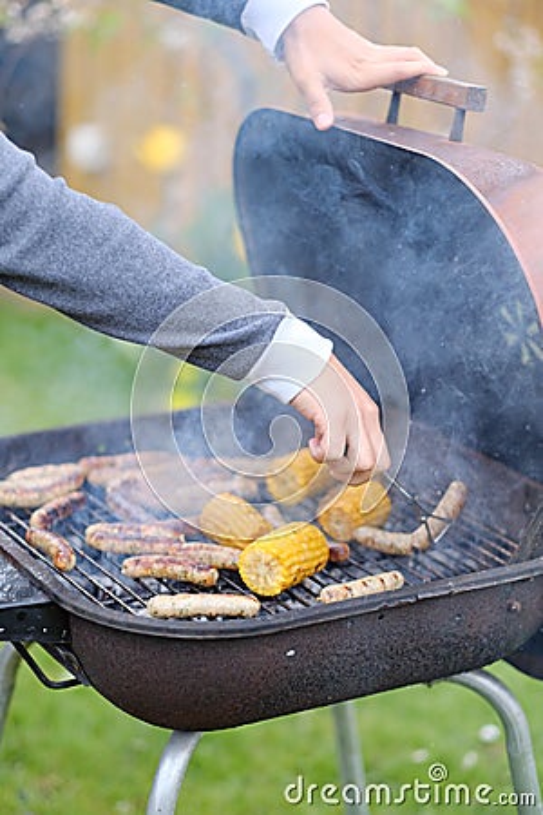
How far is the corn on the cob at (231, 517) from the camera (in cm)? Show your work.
Edge pixels: (211, 498), (268, 533)
True span ≈ 7.3 cm
Span in the image = √((268 − 211)² + (533 − 498)²) = 67 px
Focal length ≈ 1980 px
Depth = focal length × true span ÷ span in the image = 1980 × 7.3 ÷ 67 = 215.7 cm
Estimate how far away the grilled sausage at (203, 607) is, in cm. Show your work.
Edge pixels: (146, 606), (260, 606)
True span ≈ 11.2 cm
Span in the image = 260 − 146 = 114 px
Depth = focal length × true span ÷ span in the image = 1980 × 11.2 ÷ 114 = 194.5 cm
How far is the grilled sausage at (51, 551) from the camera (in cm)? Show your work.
Edge pixels: (28, 527), (74, 568)
True span ≈ 6.4 cm
Span in the image = √((74 − 28)² + (568 − 527)²) = 62 px
Depth = focal length × true span ÷ span in the image = 1980 × 6.4 ÷ 62 = 204.4 cm
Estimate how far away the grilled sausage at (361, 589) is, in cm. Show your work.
Edge pixels: (318, 596), (403, 578)
True span ≈ 8.9 cm
Span in the image = √((403 − 318)² + (596 − 578)²) = 87 px
Depth = focal length × true span ÷ span in the image = 1980 × 8.9 ÷ 87 = 202.6 cm
